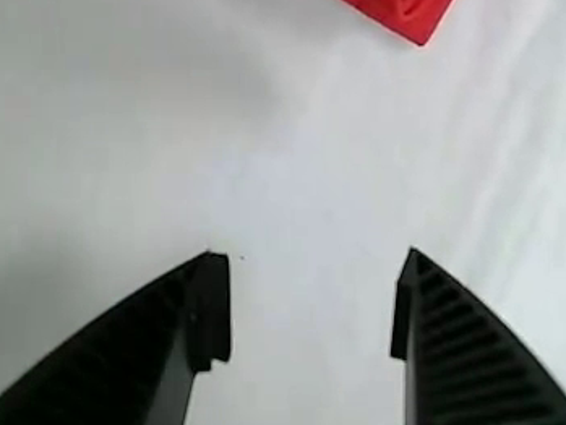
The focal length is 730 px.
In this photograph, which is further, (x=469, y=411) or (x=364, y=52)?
(x=364, y=52)

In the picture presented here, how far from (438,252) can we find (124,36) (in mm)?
87

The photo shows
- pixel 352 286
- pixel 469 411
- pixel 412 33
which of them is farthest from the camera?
pixel 352 286

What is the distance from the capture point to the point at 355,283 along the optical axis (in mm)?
173

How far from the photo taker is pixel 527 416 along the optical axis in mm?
93

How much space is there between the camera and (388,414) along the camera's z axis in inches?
7.11

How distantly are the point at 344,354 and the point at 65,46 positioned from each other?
9.7cm

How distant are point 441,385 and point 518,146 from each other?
78 mm

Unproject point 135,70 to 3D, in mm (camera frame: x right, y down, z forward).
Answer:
(-34, -32, 164)

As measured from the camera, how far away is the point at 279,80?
16.2 cm

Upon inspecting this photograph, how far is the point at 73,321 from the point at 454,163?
10.0 centimetres

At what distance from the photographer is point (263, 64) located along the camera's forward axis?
161mm

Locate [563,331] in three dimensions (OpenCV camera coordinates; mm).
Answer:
(64, 27, 171)

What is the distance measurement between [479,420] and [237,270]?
0.296ft

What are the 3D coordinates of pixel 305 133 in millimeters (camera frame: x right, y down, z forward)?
(5, -18, 165)

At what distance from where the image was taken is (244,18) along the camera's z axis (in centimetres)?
15.9

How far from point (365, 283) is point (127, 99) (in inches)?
2.75

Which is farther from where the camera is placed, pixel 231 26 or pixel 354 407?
pixel 354 407

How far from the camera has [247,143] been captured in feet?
0.547

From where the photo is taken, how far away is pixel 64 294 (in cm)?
18.1

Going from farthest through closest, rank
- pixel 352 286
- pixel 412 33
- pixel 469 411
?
pixel 352 286, pixel 412 33, pixel 469 411

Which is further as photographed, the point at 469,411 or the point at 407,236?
the point at 407,236

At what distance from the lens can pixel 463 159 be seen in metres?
0.163
